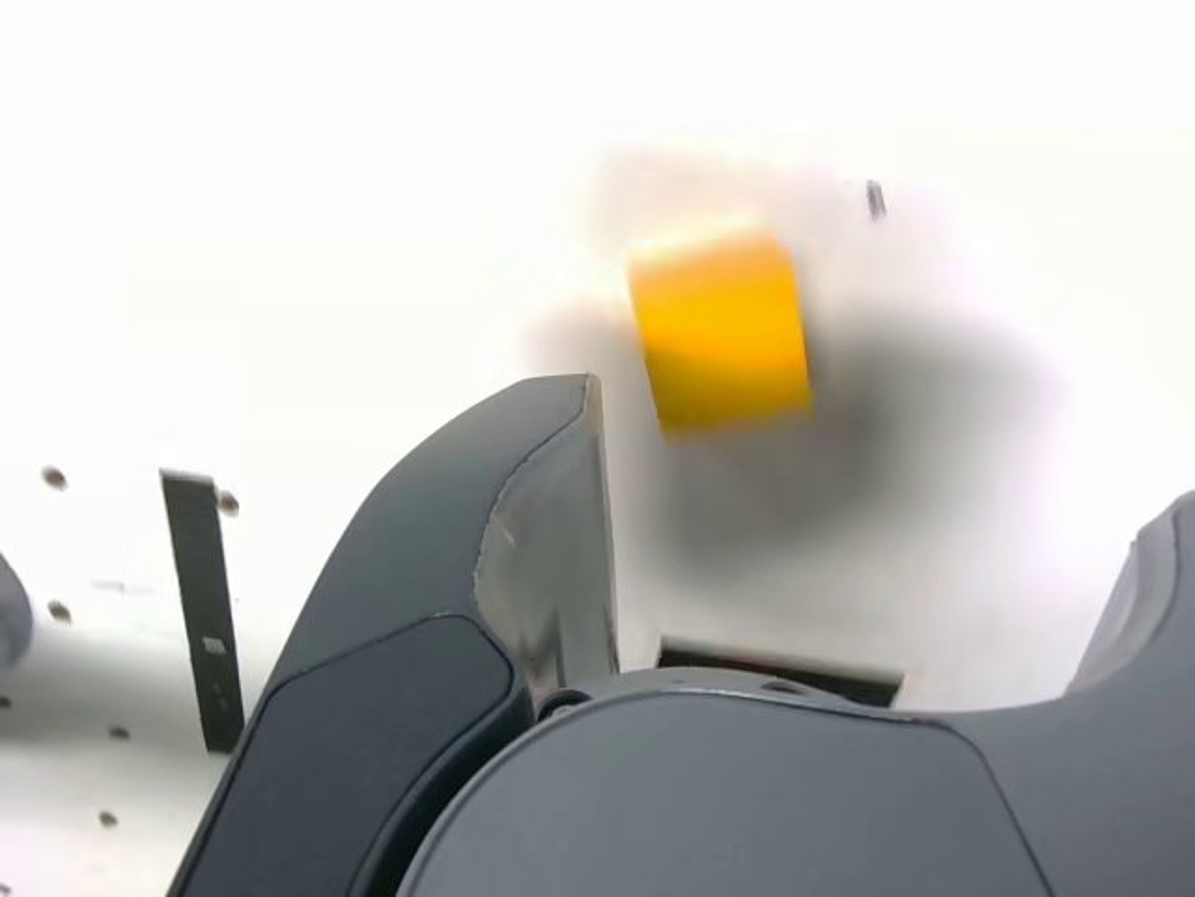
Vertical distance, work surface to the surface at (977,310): 0.000 m
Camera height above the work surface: 0.216 m
